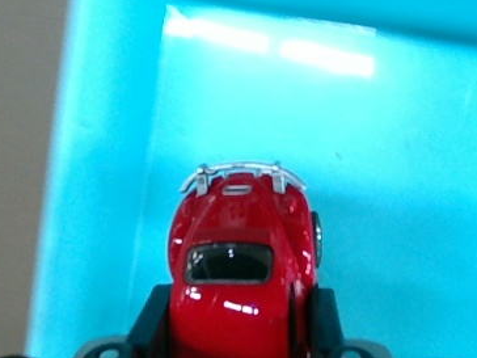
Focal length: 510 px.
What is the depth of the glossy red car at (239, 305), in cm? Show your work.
Actual size ≈ 3.9 cm
Edges: (169, 305), (309, 305)
Size in the image = 309 - 169 = 140 px
Distance from the camera = focal length * actual size / size in the image = 510 * 3.9 / 140 = 14.2 cm
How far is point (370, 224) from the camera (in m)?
0.296
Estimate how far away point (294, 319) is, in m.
0.137
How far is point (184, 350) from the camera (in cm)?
13.5
